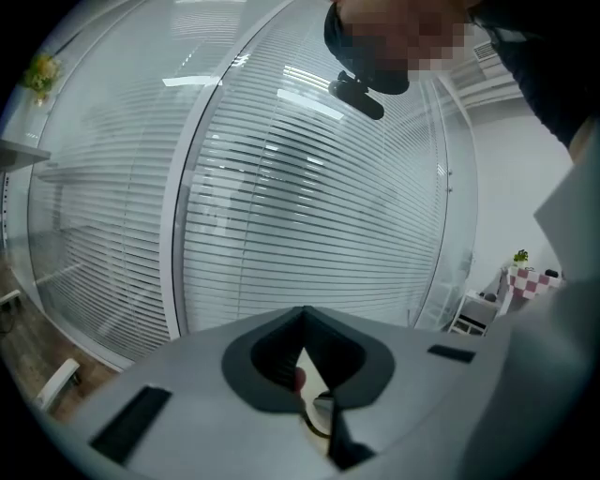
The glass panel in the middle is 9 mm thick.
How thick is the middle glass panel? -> The middle glass panel is 9 mm thick.
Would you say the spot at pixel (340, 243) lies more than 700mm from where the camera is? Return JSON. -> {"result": false}
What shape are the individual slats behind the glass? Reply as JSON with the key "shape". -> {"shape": "long thin strips"}
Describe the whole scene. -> This is a wide fisheye view of an indoor room with large glass panels and pale horizontal blinds. A dark gripper is at the bottom in front of a light grey surface, and a person wearing a dark cap with a blurred face leans in from the top right. Part of a wooden-looking floor shows on the left, and a checkered cloth and a small plant are on the right.
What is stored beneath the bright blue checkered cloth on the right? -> The checkered cloth on the right is red or pink and white, not bright blue, and what is beneath it can't be made out clearly.
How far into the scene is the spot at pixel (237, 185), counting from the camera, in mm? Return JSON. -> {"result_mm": 263}
